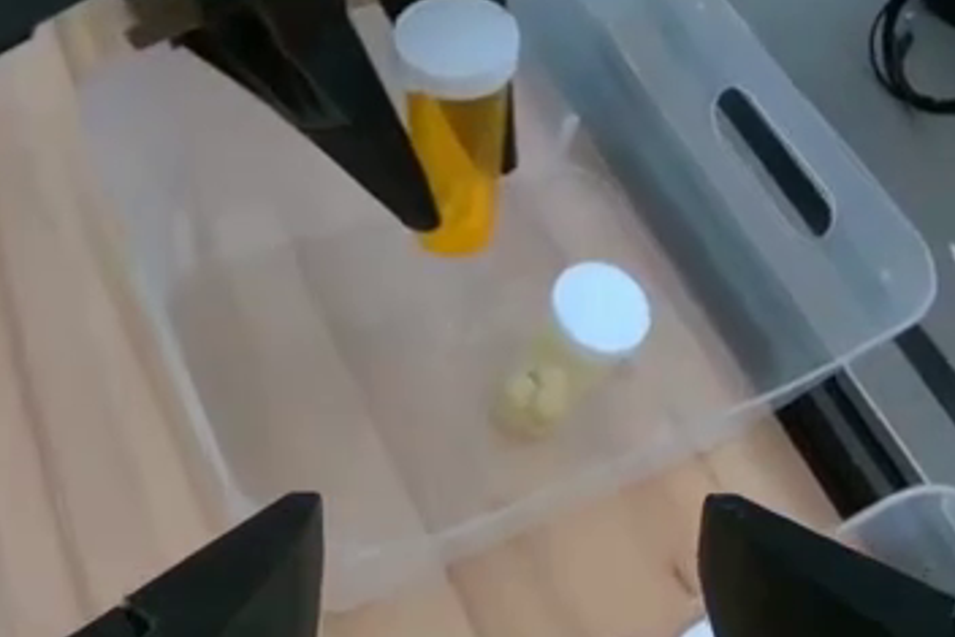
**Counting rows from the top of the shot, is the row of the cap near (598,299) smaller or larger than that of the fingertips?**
Smaller.

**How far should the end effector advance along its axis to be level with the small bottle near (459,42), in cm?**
Approx. 10.4 cm.

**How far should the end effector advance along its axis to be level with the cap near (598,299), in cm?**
Approx. 12.4 cm.

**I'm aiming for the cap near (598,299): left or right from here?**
Right.

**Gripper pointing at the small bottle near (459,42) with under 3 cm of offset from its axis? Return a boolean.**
False

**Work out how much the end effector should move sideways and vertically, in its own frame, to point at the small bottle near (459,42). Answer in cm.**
Left by 0.7 cm; up by 5.7 cm.

